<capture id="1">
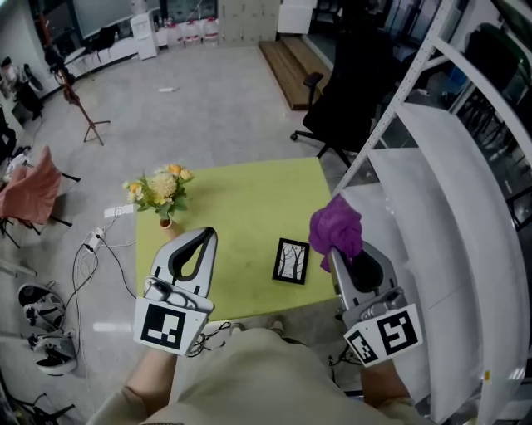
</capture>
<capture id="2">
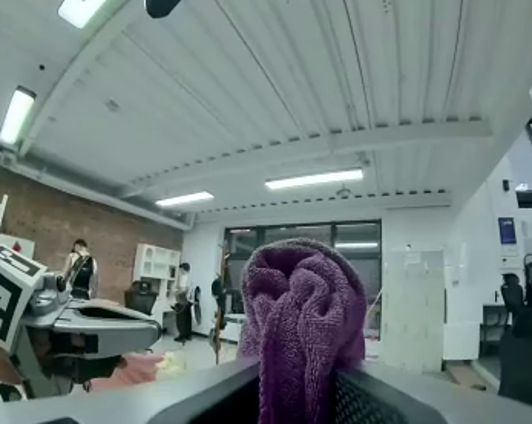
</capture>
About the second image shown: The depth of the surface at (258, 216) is 4.95 metres.
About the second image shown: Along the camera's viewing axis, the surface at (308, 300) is 0.09 metres out.
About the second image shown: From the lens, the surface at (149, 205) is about 4.70 metres away.
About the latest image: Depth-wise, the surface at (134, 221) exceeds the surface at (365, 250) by 0.82 metres.
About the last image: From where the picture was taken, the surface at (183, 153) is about 3.18 metres away.
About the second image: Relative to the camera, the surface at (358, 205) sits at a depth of 4.01 metres.
